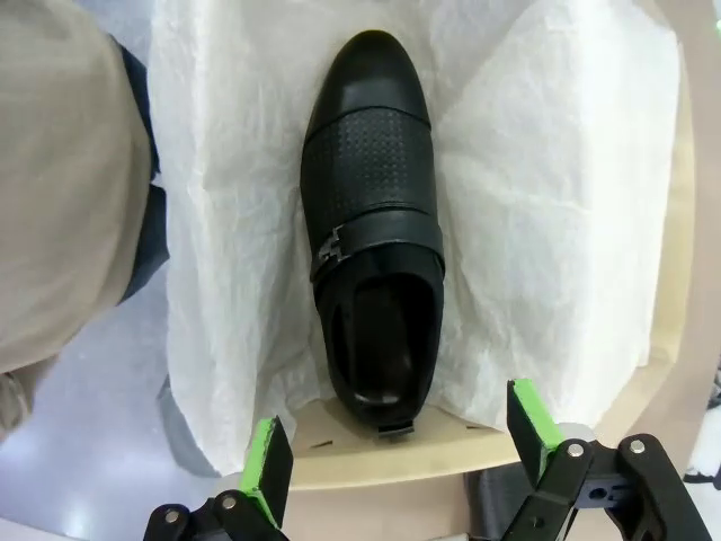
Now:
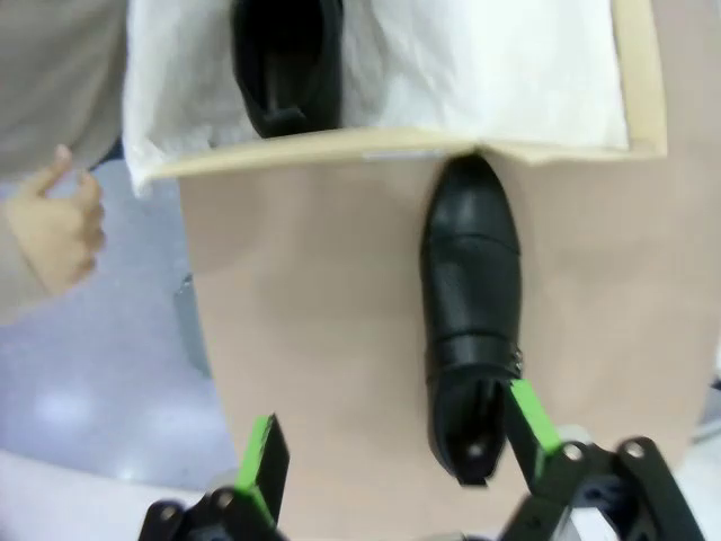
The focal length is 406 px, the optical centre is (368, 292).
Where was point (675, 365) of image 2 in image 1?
hidden
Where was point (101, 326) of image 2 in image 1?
[64, 395]
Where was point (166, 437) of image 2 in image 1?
[131, 504]
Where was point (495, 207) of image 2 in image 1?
hidden
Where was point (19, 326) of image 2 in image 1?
out of view
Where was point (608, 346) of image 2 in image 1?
hidden
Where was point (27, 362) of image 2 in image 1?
out of view
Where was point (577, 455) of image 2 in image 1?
on the gripper
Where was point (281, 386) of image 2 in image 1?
out of view
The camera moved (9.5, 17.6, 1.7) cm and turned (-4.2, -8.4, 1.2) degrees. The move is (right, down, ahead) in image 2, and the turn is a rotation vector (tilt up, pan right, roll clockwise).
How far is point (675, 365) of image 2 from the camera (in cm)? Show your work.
Match in image 1: hidden, so can't triangulate
Estimated depth ≈ 37.8 cm
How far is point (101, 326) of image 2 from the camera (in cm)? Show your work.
Match in image 1: (64, 395)
Lens distortion: too large to triangulate
Estimated depth ≈ 132.6 cm
